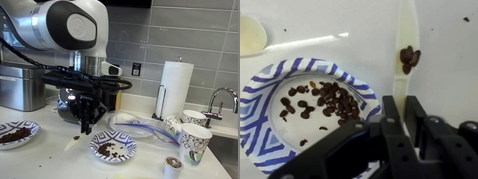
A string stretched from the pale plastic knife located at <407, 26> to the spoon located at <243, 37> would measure 158mm.
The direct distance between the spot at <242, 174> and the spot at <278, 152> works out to 78mm.
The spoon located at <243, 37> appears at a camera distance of 215mm.
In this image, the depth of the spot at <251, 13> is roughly 214mm.
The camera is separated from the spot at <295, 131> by 261mm.
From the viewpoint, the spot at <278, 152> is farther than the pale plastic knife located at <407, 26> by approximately 101mm.
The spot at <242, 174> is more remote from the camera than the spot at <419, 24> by 67mm.
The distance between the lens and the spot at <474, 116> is 257mm.
